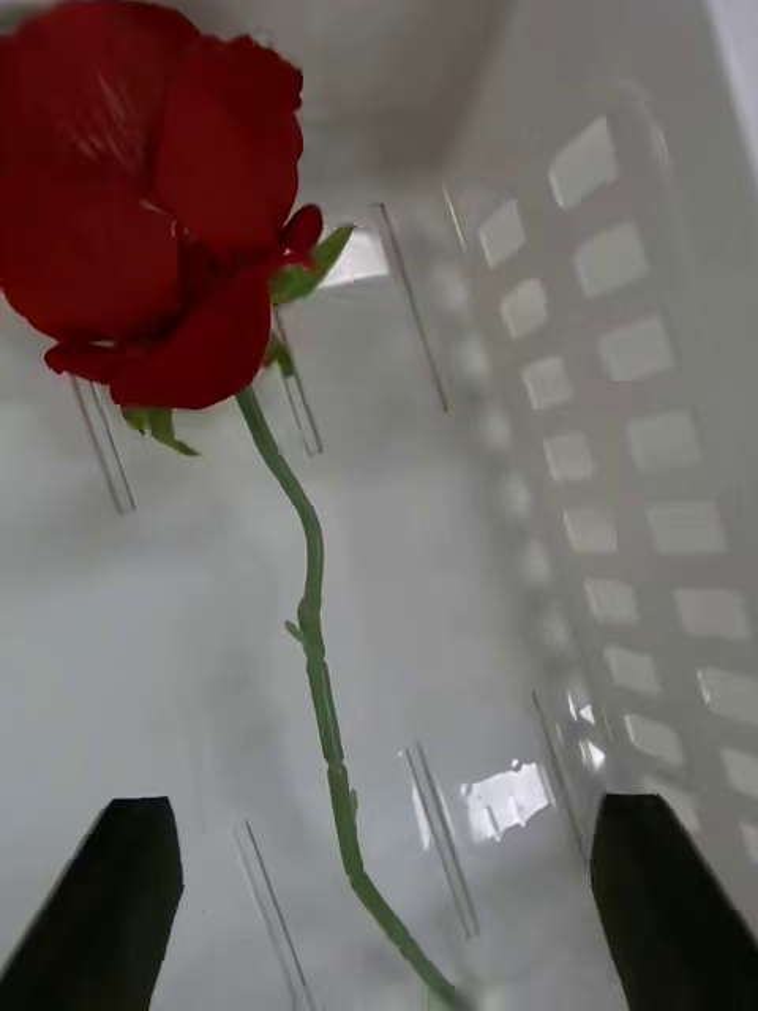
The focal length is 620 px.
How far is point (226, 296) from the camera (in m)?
0.130
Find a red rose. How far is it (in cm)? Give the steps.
Position in the image: (149, 204)
Endpoints: (161, 8), (161, 408)
Size in the image = 408 − 8 = 400 px
True size ≈ 8.0 cm
Depth = focal length × true size / size in the image = 620 × 8.0 / 400 = 12.4 cm
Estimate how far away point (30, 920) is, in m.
0.178
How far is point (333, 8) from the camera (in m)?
0.152
